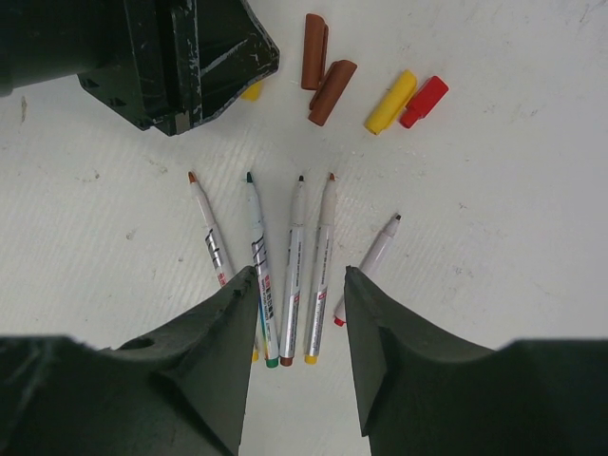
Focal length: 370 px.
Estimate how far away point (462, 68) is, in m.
0.237
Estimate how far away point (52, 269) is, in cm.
24.3
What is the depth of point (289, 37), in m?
0.227
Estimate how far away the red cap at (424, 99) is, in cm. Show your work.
Real size: about 3.5 cm
Opposite edges: (403, 125), (441, 81)
Apparent size = sqrt((441 - 403)^2 + (125 - 81)^2) = 58 px
Distance from the camera = focal length * real size / apparent size = 370 * 3.5 / 58 = 22.3 cm
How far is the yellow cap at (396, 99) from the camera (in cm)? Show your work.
Real size: about 4.3 cm
Opposite edges: (371, 132), (415, 76)
Apparent size = sqrt((415 - 371)^2 + (132 - 76)^2) = 71 px
Distance from the camera = focal length * real size / apparent size = 370 * 4.3 / 71 = 22.4 cm
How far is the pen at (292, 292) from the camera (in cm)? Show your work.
Real size: about 13.2 cm
Opposite edges: (286, 366), (302, 176)
Apparent size = sqrt((302 - 286)^2 + (366 - 176)^2) = 191 px
Distance from the camera = focal length * real size / apparent size = 370 * 13.2 / 191 = 25.6 cm
